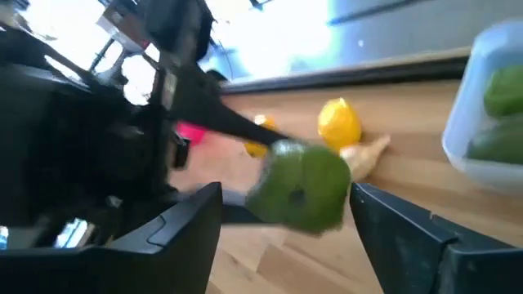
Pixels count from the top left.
If a printed copy of the photo were rotated by 180 degrees twice, where would the garlic bulb be, left or right?
Options: left | right
right

To move the garlic bulb farther from the frame's centre, would a left or right pan of the camera help?
Options: left | right
left

Would telling the robot to swing its gripper leftward in the camera frame send it toward it or away from it, with respect to the yellow lemon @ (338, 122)?
Options: away from it | toward it
away from it

